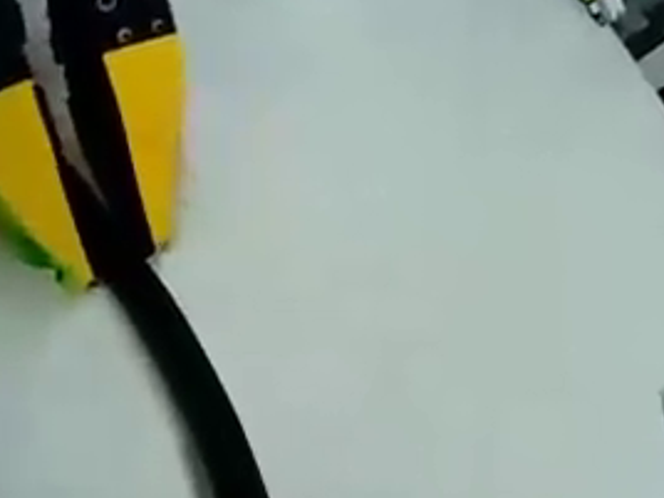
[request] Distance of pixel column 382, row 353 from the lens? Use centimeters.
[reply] Around 14.8 cm.
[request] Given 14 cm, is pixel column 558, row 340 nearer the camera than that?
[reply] No.
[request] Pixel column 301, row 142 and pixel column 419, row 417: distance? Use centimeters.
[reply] Around 10.2 cm.
